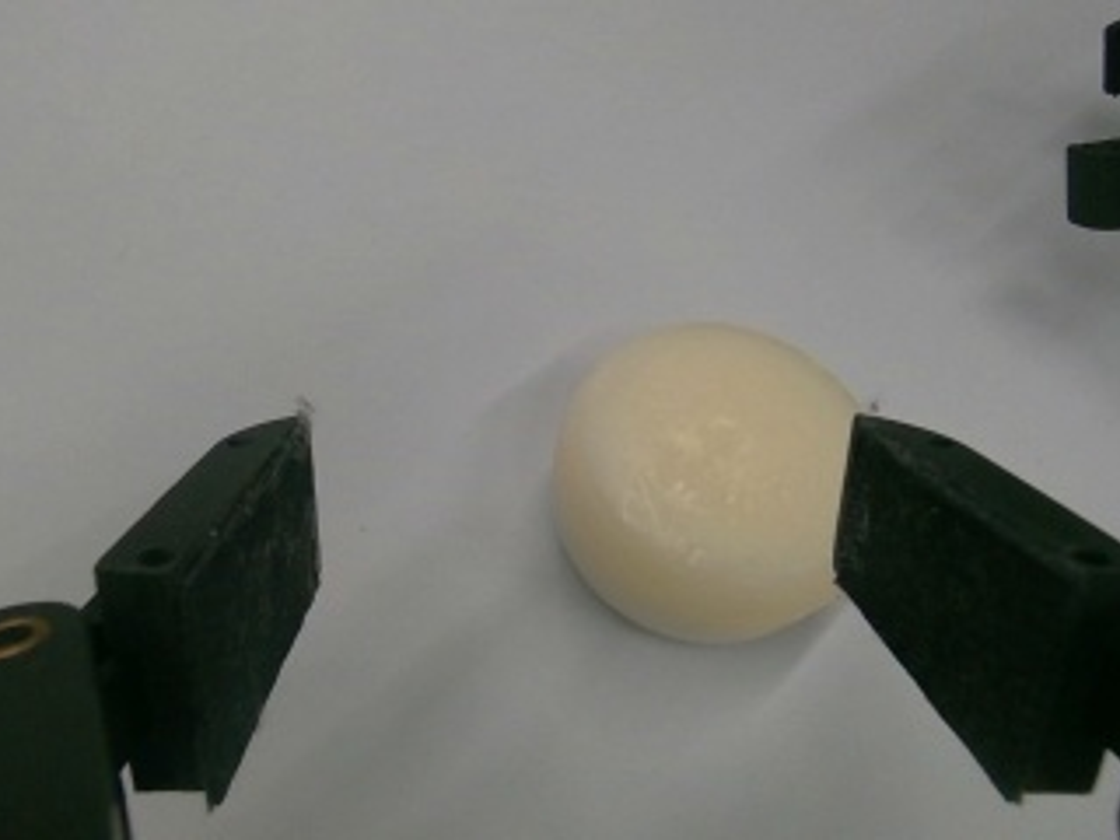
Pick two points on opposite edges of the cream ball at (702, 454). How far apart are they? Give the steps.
Actual size ≈ 6.6 cm
Edge pixels: (681, 639), (717, 326)
Apparent size = √((717 - 681)² + (639 - 326)²) = 315 px
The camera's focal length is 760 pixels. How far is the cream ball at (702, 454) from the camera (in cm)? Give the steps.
Distance from the camera = focal length · actual size / apparent size = 760 · 6.6 / 315 = 15.9 cm
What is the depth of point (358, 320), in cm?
20.6
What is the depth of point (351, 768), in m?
0.144
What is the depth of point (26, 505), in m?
0.170
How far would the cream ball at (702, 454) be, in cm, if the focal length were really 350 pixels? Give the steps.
Distance from the camera = focal length · actual size / apparent size = 350 · 6.6 / 315 = 7.3 cm
